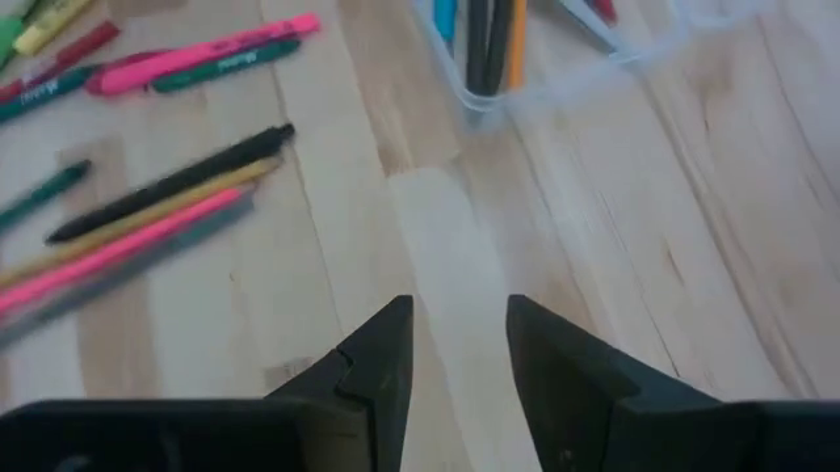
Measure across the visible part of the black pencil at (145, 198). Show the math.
Actual span ≈ 14.3 cm
Endpoints: (50, 243), (293, 131)
Span in pixels = sqrt((293 - 50)^2 + (243 - 131)^2) = 268 px
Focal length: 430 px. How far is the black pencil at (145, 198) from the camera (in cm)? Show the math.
Distance from the camera = focal length * actual span / span in pixels = 430 * 14.3 / 268 = 22.9 cm
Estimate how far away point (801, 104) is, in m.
0.239
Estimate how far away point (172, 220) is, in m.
0.229
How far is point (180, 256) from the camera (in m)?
0.229
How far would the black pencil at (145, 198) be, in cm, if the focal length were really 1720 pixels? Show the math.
Distance from the camera = focal length * actual span / span in pixels = 1720 * 14.3 / 268 = 91.8 cm
